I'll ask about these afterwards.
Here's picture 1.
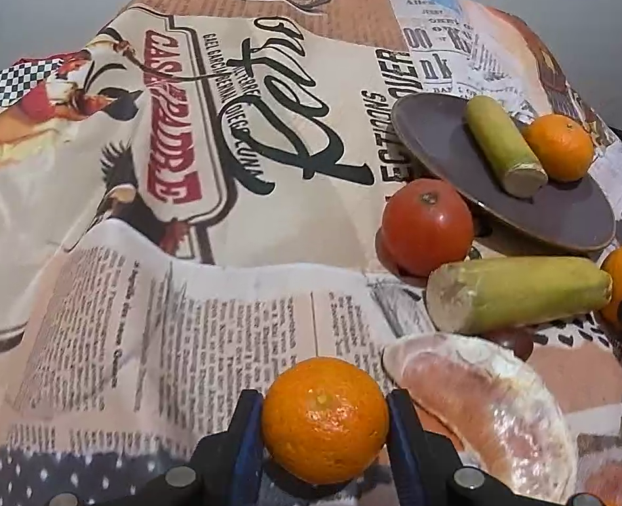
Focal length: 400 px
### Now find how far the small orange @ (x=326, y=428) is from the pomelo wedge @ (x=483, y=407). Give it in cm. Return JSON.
{"estimate_cm": 8.3}

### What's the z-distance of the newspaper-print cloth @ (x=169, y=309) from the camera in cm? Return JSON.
{"estimate_cm": 17.1}

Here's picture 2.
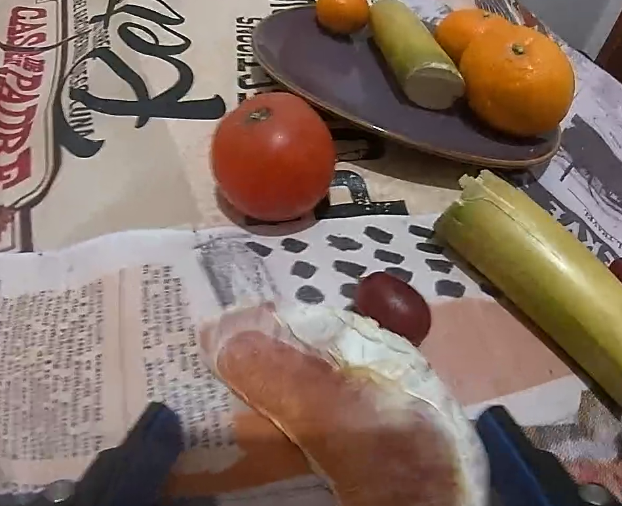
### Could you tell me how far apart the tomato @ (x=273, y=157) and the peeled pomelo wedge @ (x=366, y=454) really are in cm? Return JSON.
{"estimate_cm": 9.7}

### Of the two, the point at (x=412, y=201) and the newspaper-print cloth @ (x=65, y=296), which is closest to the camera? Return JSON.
{"estimate": "newspaper-print cloth @ (x=65, y=296)"}

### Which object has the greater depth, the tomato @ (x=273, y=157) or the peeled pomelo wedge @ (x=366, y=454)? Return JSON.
{"estimate": "tomato"}

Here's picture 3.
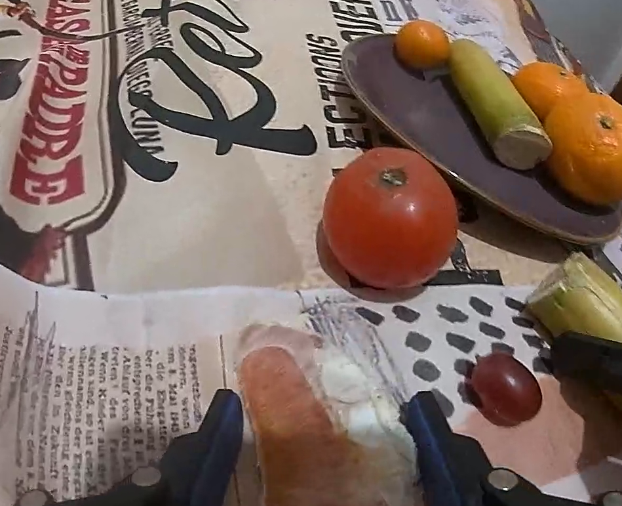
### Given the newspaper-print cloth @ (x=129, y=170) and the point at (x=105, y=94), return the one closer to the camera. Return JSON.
{"estimate": "newspaper-print cloth @ (x=129, y=170)"}

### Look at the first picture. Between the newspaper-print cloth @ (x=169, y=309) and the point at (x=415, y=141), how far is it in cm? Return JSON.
{"estimate_cm": 19.6}

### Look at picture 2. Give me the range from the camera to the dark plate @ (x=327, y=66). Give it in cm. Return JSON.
{"estimate_cm": 22.0}

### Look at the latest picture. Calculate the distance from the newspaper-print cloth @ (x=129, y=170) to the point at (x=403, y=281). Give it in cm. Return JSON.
{"estimate_cm": 12.1}

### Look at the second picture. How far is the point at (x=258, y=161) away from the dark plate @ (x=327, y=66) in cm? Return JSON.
{"estimate_cm": 11.9}

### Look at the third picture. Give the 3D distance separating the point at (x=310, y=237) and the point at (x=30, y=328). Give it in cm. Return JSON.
{"estimate_cm": 10.9}

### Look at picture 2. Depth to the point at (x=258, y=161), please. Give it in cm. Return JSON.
{"estimate_cm": 13.5}

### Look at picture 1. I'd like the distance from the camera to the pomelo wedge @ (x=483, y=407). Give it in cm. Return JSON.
{"estimate_cm": 14.3}

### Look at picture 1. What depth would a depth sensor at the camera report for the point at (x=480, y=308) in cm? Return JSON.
{"estimate_cm": 16.4}

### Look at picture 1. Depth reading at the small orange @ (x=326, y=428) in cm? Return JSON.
{"estimate_cm": 9.4}

